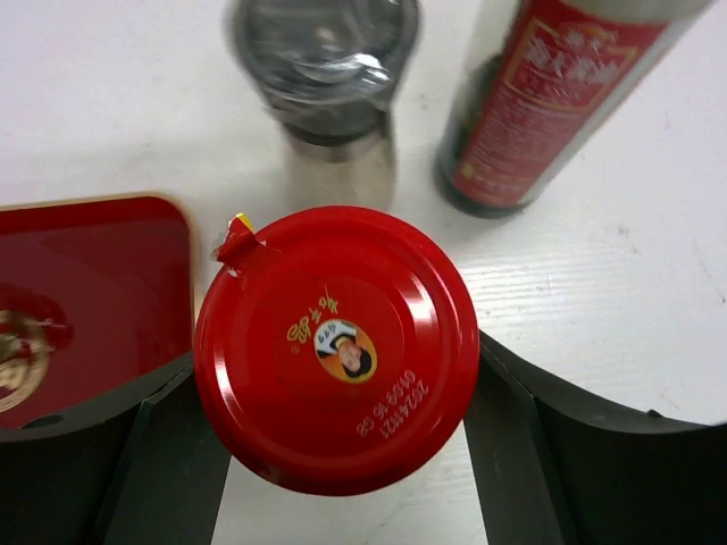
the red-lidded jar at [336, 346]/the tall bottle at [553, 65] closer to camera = the red-lidded jar
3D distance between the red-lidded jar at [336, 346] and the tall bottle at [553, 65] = 0.110 m
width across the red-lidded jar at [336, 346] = 0.062 m
